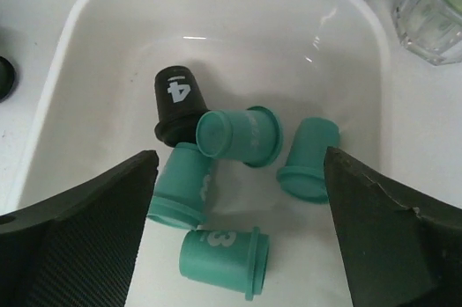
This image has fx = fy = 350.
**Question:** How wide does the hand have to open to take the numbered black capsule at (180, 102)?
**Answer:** 2.9 cm

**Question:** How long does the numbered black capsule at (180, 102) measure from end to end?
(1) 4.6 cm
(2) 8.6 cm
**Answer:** (1)

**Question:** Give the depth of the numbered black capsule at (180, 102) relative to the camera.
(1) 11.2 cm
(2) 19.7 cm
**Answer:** (2)

